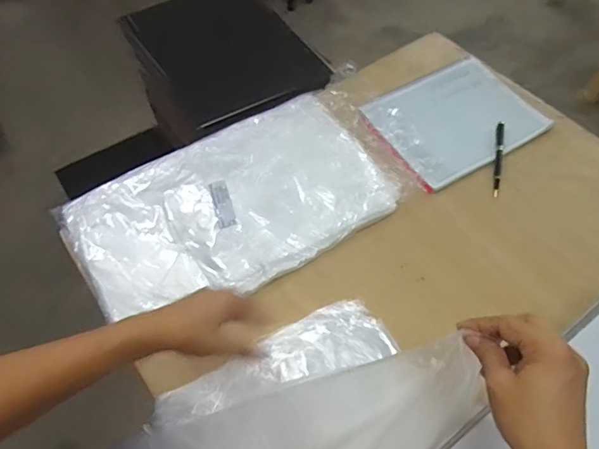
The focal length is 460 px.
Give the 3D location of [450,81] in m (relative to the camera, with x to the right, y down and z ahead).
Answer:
(0.297, -0.282, 0.900)

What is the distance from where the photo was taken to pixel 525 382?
31.0cm

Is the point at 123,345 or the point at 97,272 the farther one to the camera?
the point at 97,272

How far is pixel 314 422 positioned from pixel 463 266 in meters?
0.37

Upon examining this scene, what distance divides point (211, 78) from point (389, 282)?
1315 mm

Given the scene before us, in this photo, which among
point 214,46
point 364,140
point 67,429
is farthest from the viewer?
point 214,46

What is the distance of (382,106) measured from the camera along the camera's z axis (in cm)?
84.3

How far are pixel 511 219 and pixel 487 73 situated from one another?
1.149ft

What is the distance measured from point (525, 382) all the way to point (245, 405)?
0.28 metres

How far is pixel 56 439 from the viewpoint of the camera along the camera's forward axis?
1.42 meters

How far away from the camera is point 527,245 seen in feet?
2.33

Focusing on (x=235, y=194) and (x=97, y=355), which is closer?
(x=97, y=355)

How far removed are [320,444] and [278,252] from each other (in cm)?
30.3

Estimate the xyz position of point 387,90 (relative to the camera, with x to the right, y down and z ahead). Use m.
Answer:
(0.167, -0.255, 0.871)

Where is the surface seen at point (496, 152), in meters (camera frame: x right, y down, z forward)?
(0.345, -0.126, 0.799)

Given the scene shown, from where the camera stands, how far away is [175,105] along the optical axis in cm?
168.9

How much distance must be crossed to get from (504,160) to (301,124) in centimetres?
35.8

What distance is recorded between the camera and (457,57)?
0.95m

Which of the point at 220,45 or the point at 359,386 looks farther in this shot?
the point at 220,45

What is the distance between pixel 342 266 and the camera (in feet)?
2.21

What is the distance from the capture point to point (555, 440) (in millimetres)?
293

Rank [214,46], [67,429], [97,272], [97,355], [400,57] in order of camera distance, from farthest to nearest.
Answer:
[214,46], [67,429], [400,57], [97,272], [97,355]

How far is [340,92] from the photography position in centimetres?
86.6
